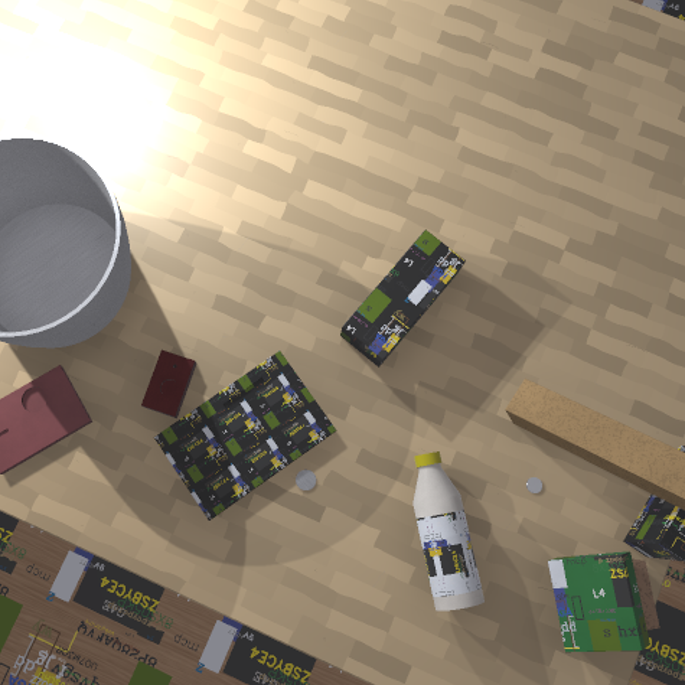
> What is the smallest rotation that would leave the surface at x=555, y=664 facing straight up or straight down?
roughly 0 deg
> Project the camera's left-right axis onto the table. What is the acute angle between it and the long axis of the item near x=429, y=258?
roughly 50 deg
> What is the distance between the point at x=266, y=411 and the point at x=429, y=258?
roughly 0.26m
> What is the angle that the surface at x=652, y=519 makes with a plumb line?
roughly 0 deg
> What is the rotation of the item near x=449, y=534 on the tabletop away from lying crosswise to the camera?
roughly 79 deg
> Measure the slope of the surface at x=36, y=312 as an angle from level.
roughly 0 deg
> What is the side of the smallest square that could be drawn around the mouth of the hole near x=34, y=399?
roughly 0.03m
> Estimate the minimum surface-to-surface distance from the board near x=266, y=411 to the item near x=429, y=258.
roughly 0.07m
